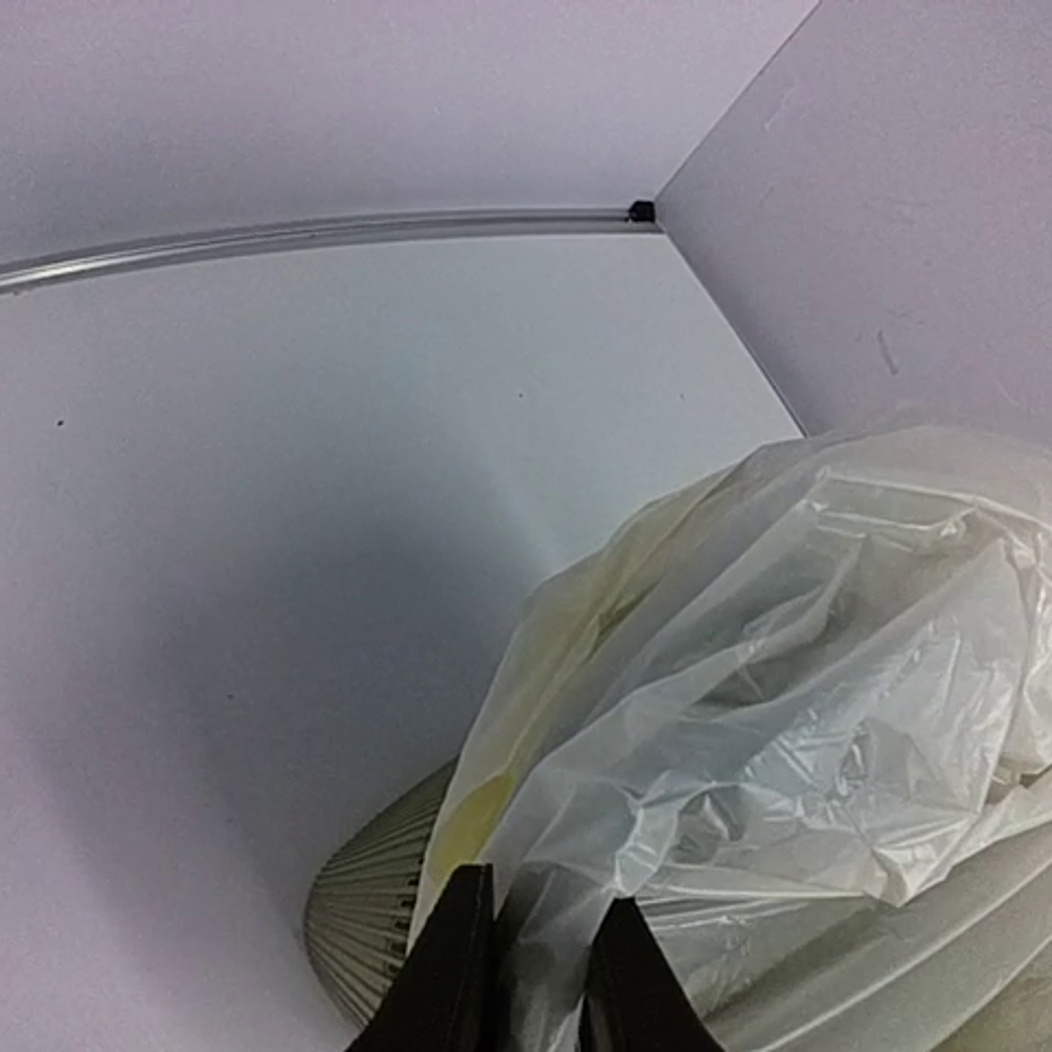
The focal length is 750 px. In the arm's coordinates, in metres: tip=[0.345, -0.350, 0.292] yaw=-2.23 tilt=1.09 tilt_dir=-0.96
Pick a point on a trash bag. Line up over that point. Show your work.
Trash bag: at (945, 575)
Where the gripper would land: (540, 898)
Error right in the image ≈ 0.085 m
Error up in the image ≈ 0.060 m
Image right, in the arm's axes = (cos(yaw), sin(yaw)) = (cos(-2.23), sin(-2.23)) = (-0.612, -0.790)
Image up, in the arm's axes = (-sin(yaw), cos(yaw)) = (0.790, -0.612)
Move = error right × image right + error up × image up = 0.085 × (-0.612, -0.790) + 0.060 × (0.790, -0.612) = (-0.005, -0.104) m
Goal = tip + move = (0.345, -0.350) + (-0.005, -0.104) = (0.340, -0.454) m
Length of the move = √((-0.005)² + (-0.104)²) = 0.104 m
Lined up before the move (within 0.02 m)? 0.104 ≥ 0.02, so no
